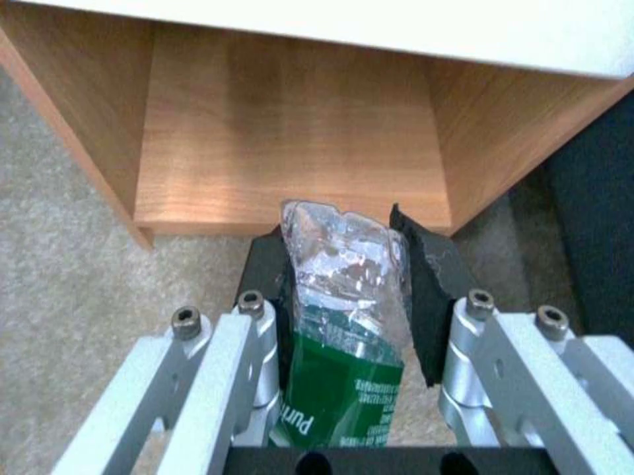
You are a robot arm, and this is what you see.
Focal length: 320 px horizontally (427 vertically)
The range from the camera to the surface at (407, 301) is 4 inches.
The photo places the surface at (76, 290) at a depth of 15 inches.
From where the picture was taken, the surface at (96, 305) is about 15 inches away.
